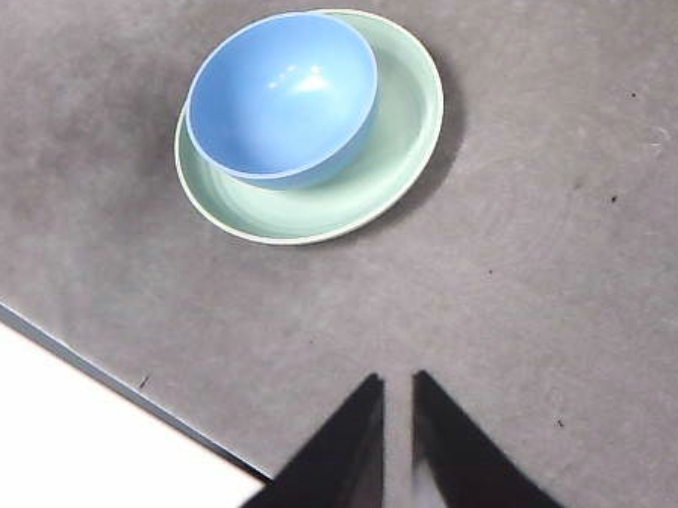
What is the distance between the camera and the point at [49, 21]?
637 mm.

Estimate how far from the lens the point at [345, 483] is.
85 mm.

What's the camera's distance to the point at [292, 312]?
459 mm.

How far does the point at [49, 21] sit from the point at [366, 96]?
351 mm.

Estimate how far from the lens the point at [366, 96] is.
452 mm.

